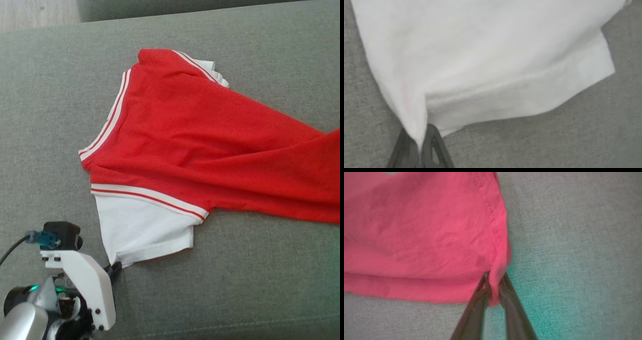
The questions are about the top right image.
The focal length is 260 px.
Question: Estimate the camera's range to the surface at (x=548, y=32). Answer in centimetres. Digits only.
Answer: 11.8

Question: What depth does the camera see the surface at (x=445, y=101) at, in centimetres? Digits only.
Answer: 9.4

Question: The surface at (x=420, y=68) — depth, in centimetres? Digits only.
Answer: 9.3

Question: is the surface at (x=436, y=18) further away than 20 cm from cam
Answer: No.

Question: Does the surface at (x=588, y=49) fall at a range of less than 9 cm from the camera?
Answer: No.

